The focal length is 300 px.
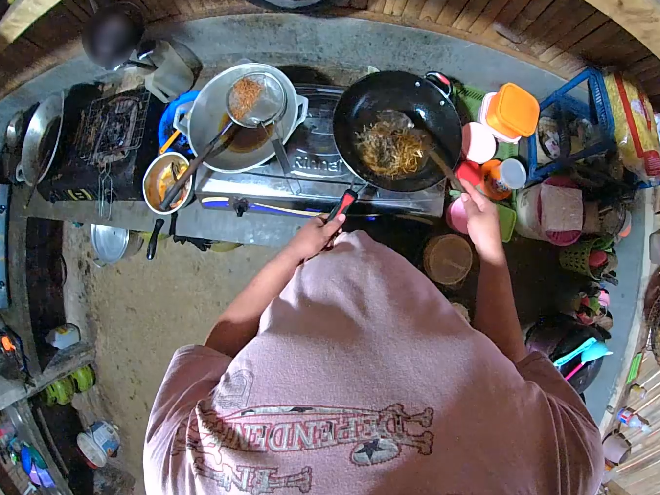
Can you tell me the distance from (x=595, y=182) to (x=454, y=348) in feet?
2.873

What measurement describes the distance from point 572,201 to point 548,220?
127mm

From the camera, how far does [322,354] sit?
10.66 inches

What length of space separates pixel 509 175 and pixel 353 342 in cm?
70.0

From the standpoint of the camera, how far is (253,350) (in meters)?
0.288

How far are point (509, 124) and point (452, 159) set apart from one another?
0.263 m

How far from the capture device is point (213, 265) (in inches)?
62.48

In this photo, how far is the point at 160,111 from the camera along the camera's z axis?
86.9cm

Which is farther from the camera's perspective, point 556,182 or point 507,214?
point 507,214

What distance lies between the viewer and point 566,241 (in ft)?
2.340

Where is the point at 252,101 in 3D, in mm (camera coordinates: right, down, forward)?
(-211, -370, 692)

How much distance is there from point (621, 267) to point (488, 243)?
71.6 cm

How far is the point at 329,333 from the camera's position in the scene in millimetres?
299

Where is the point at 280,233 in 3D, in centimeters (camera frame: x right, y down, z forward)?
(-15.0, -4.1, 91.1)

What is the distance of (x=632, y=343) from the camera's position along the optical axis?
585mm

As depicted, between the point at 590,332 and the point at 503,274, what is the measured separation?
0.685 m

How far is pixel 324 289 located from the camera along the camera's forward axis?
39.0 centimetres

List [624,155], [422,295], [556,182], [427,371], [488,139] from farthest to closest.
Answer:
[488,139] → [556,182] → [624,155] → [422,295] → [427,371]

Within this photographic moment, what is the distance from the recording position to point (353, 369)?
253 millimetres

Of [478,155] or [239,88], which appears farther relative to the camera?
[478,155]

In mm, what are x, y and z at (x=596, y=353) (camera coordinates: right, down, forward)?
(811, 338, 611)

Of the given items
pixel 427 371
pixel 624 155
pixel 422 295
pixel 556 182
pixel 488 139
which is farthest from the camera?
pixel 488 139
